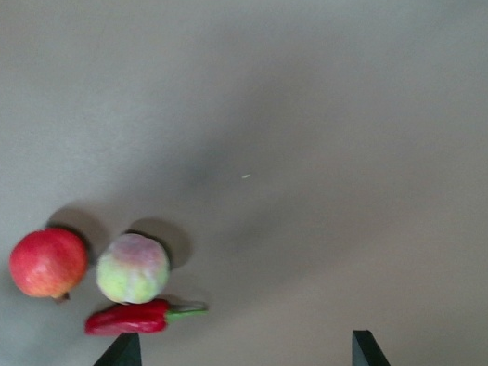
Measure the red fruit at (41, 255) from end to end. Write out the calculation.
Real span ≈ 7.3 cm
Edges: (24, 238), (72, 286)
Span in the image = √((72 - 24)² + (286 - 238)²) = 68 px
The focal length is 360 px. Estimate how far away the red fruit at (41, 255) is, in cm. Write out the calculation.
Distance = focal length · real span / span in the image = 360 · 7.3 / 68 = 38.6 cm
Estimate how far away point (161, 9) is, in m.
0.300
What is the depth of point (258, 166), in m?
0.368
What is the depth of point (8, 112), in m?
0.359
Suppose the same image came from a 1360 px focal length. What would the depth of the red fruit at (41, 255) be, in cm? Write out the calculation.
Distance = focal length · real span / span in the image = 1360 · 7.3 / 68 = 146.0 cm
